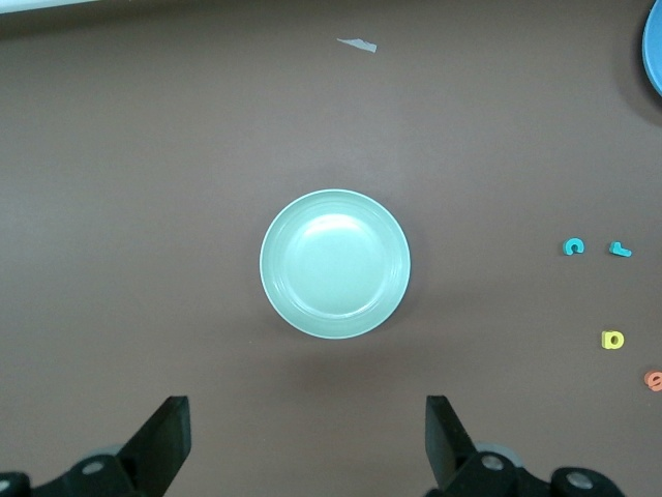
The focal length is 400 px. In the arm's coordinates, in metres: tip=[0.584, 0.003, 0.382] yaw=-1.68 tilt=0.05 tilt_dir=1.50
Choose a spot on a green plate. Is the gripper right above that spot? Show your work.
Green plate: at (334, 263)
Spot straight below the gripper: (340, 273)
Error right in the picture ~ -0.009 m
Error up in the picture ~ 0.014 m
Picture right, in the arm's axes = (cos(yaw), sin(yaw)) = (cos(-1.68), sin(-1.68)) = (-0.109, -0.994)
Picture up, in the arm's axes = (-sin(yaw), cos(yaw)) = (0.994, -0.109)
Move = error right * picture right + error up * picture up = -0.009 * (-0.109, -0.994) + 0.014 * (0.994, -0.109) = (0.015, 0.007) m
Target = tip + move = (0.584, 0.003) + (0.015, 0.007) = (0.599, 0.010) m
Distance to move = sqrt(0.015**2 + 0.007**2) = 0.017 m
Lined up (within 0.02 m)? 0.017 < 0.02, so yes
